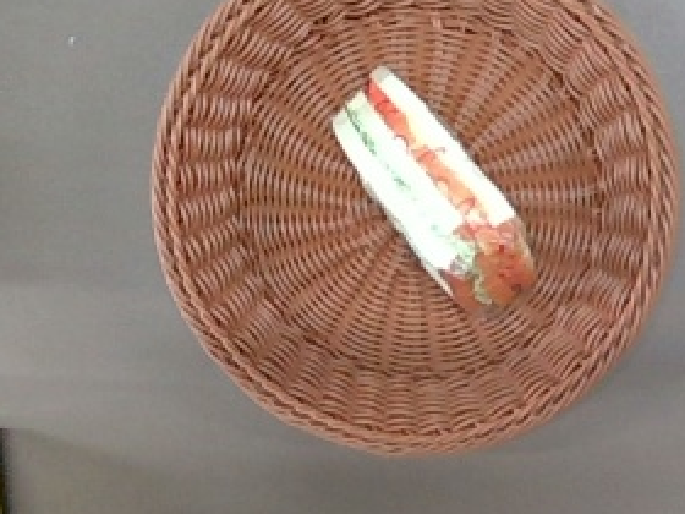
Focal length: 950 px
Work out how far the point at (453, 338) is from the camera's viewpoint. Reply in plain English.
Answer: Seen from the camera, the point at (453, 338) lies at a depth of 22.9 in.
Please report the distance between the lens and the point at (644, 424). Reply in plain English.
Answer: In camera coordinates, the point at (644, 424) has a depth of 22.8 in.
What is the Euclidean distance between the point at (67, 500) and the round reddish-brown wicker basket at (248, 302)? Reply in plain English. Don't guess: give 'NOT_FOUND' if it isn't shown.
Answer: The point at (67, 500) and the round reddish-brown wicker basket at (248, 302) are 7.8 in apart.
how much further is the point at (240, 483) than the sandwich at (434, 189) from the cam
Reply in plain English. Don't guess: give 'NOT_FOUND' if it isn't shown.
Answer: Along the optical axis, the point at (240, 483) lies beyond the sandwich at (434, 189) by 5.7 in.
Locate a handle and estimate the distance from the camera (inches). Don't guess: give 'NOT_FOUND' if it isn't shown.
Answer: NOT_FOUND
